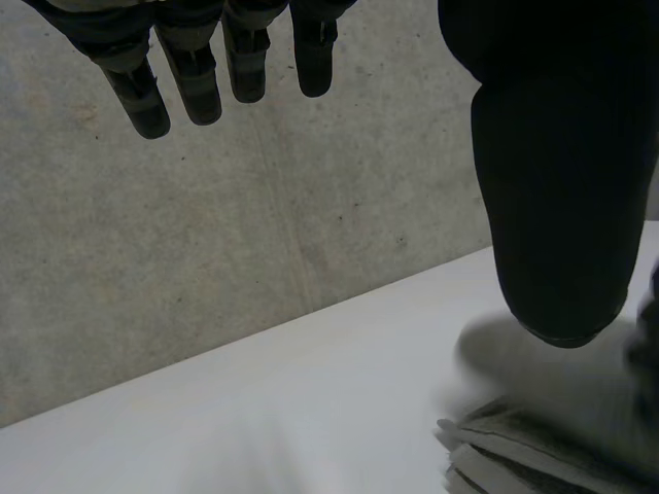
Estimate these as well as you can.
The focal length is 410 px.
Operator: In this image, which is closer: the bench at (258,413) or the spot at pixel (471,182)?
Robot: The bench at (258,413) is in front.
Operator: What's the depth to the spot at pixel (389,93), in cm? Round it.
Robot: Roughly 75 centimeters from the viewpoint.
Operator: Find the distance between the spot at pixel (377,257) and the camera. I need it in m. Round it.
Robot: 0.78 meters or so.
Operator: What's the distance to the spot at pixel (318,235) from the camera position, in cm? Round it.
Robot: Looks like 74 centimeters.
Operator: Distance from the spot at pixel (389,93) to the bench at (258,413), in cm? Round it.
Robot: 59 centimeters or so.
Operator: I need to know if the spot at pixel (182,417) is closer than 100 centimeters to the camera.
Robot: yes
